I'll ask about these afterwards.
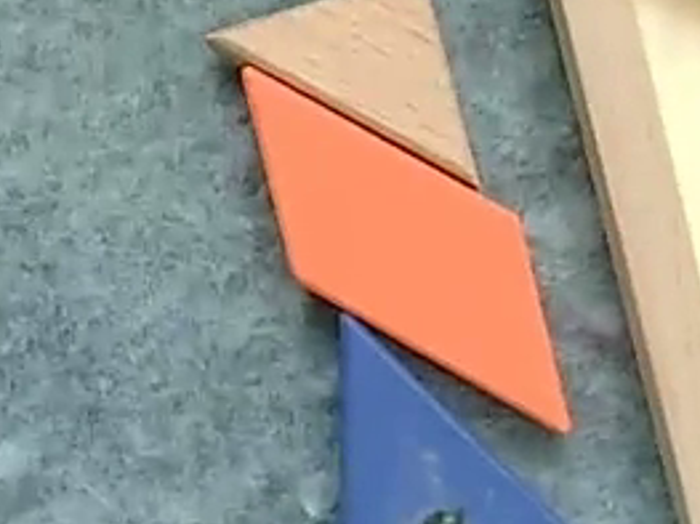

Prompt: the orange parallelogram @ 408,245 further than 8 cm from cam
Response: Yes

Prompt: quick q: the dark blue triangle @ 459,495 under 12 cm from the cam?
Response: No

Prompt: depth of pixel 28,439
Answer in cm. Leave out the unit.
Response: 19.6

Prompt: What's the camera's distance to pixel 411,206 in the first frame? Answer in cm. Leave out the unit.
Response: 19.0

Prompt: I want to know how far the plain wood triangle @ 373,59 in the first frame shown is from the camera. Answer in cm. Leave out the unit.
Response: 19.2

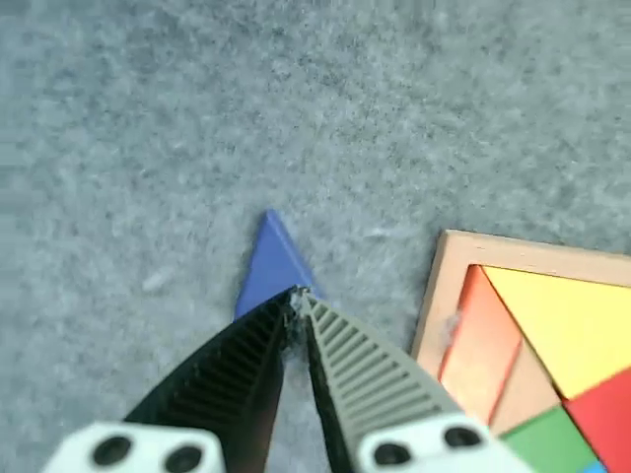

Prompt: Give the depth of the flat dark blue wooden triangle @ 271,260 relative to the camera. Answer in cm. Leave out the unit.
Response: 16.1

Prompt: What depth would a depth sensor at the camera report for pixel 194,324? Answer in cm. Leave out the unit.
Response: 17.2

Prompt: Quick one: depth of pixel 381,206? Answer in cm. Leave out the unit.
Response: 16.1

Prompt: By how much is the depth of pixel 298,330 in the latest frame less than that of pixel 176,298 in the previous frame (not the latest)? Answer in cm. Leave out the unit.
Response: 7.8

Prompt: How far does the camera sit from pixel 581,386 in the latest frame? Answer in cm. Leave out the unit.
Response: 17.5

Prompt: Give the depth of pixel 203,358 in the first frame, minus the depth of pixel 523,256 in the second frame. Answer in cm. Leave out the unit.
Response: 3.6

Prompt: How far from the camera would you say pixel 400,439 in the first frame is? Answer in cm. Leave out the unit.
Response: 18.6

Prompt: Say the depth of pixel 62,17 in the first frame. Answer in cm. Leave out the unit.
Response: 20.2

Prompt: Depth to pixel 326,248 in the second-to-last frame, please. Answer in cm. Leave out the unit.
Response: 18.9

